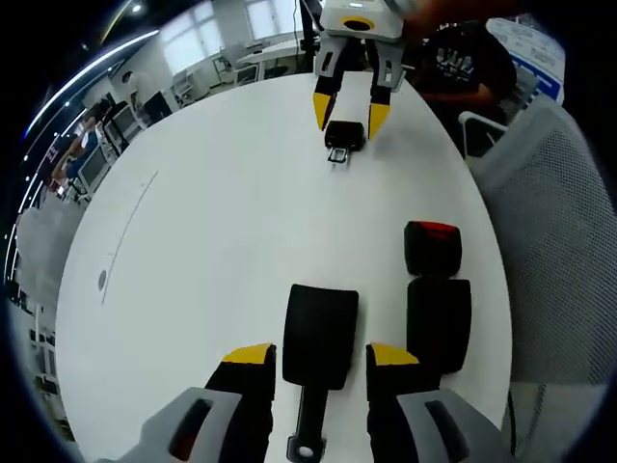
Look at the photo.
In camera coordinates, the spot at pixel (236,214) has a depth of 21.9 cm.
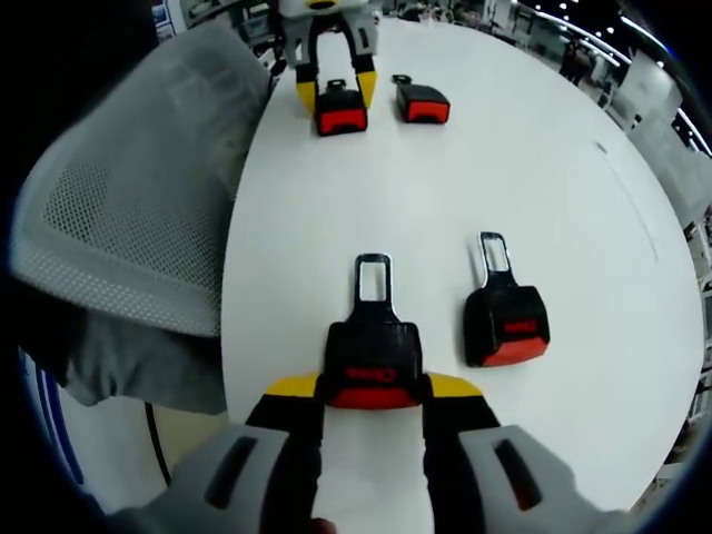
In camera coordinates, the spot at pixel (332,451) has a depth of 11.3 cm.
